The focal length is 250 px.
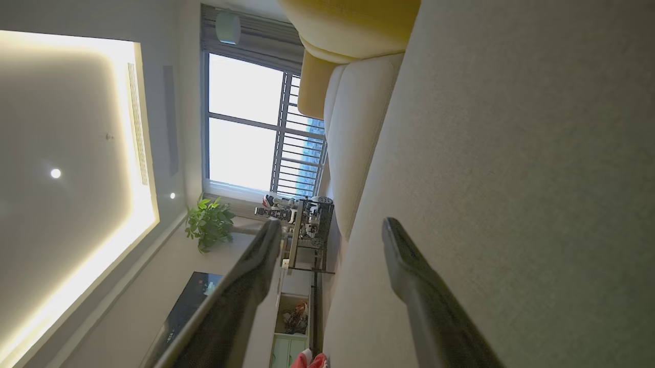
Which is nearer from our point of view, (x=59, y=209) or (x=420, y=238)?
(x=420, y=238)

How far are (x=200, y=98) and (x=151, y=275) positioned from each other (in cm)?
249.0

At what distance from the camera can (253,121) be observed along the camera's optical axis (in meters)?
4.048

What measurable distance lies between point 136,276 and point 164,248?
55.2cm

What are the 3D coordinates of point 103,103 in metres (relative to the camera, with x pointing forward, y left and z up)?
(2.434, 2.248, 1.011)

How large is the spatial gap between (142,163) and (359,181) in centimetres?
341.1

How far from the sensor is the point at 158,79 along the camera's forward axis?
10.075 feet

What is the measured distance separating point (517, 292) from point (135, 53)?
3.619 m

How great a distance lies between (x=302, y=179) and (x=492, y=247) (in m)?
4.432

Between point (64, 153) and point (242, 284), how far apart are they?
3102 mm

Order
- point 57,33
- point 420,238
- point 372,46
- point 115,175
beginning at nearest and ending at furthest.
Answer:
point 420,238 → point 372,46 → point 57,33 → point 115,175

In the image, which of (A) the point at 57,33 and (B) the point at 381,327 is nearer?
(B) the point at 381,327

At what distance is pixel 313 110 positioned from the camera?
9.602 ft

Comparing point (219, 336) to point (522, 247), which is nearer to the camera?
point (219, 336)

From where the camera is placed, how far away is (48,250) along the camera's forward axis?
6.933ft

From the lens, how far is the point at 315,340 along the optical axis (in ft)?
8.950

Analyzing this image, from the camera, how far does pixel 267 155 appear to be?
4330 mm

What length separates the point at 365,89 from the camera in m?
0.747

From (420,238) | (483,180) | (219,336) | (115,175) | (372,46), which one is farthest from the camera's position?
(115,175)

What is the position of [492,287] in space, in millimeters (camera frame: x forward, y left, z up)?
(158, -104, -53)

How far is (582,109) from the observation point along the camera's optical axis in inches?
4.64

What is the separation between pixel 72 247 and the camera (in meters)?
2.374

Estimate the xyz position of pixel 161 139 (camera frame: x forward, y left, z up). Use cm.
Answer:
(345.3, 230.0, 89.7)
